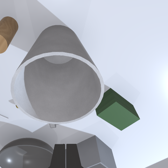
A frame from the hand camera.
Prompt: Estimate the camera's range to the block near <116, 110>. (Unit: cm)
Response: Approximately 28.6 cm.

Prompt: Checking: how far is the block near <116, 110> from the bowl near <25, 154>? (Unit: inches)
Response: Approximately 10.2 in.

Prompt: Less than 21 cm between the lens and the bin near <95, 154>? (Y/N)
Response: N

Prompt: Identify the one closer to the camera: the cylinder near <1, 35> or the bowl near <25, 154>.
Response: It's the cylinder.

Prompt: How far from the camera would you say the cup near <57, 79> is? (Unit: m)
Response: About 0.229 m.

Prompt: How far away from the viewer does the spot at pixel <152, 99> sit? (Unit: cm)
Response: It's roughly 33.2 cm from the lens.

